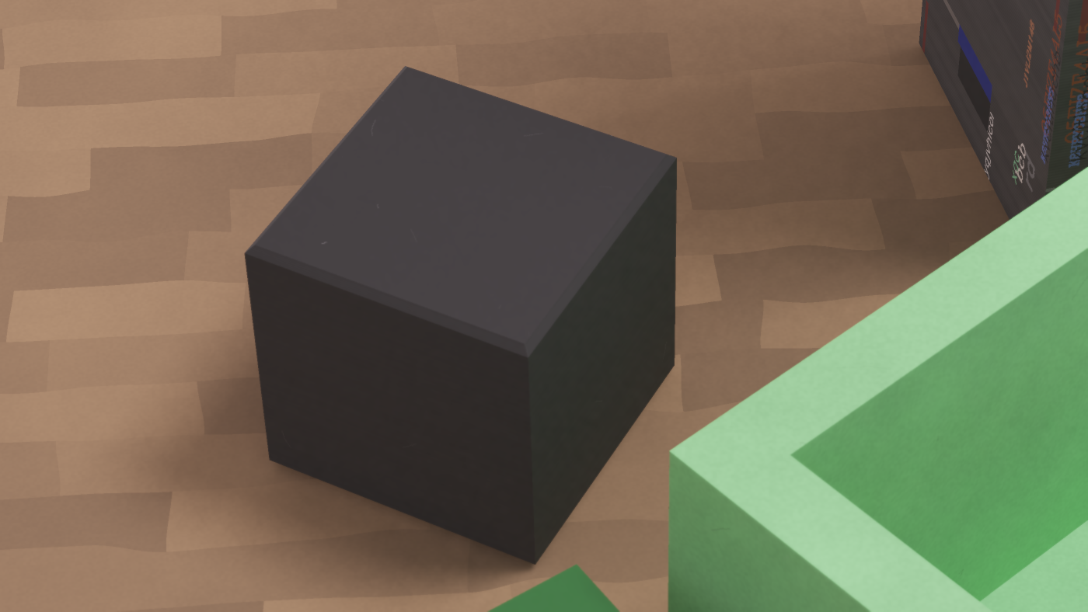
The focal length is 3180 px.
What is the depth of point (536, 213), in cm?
53.2
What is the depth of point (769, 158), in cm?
62.1
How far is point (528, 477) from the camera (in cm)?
53.1
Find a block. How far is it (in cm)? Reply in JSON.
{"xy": [466, 310], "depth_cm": 51.6}
